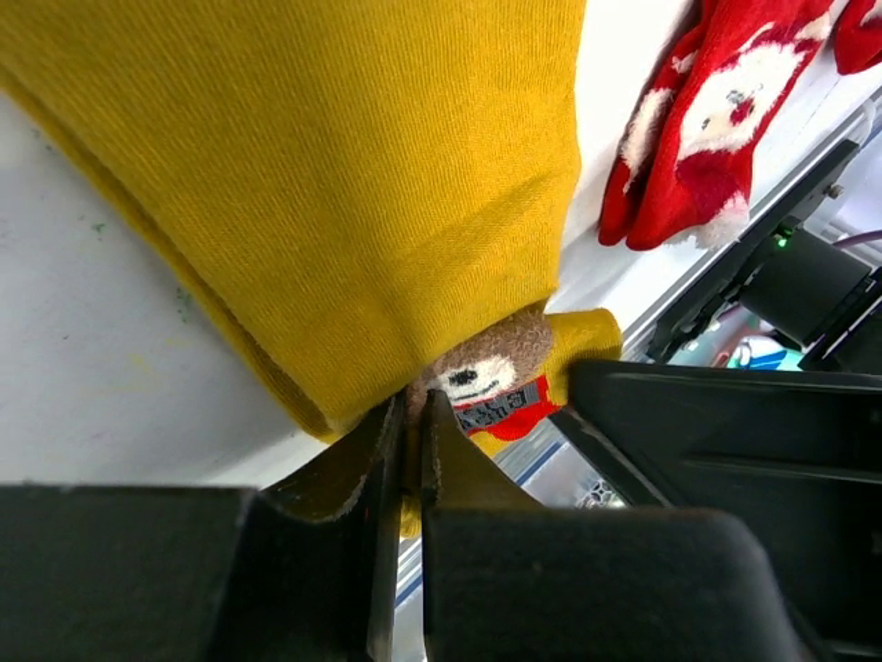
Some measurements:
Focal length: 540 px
### If the gripper moved right, as seen from its wrist camera, would that carry it toward the red sock at (761, 42)?
A) yes
B) no
A)

### I want a half-size crop that includes the red sock at (761, 42). Which half do I discard, left or right?
A) left
B) right
A)

